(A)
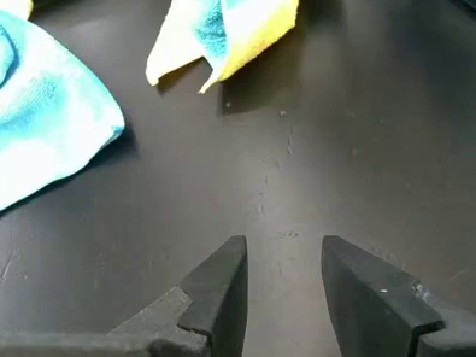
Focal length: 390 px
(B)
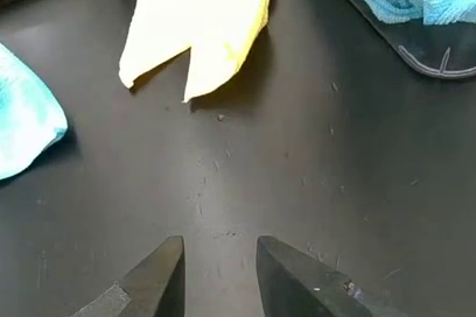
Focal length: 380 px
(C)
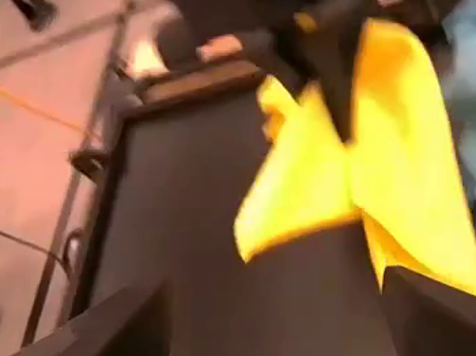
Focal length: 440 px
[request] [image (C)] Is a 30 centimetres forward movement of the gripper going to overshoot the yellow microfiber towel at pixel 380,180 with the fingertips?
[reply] yes
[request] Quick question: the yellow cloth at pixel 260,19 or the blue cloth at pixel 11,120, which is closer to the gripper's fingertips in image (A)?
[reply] the yellow cloth
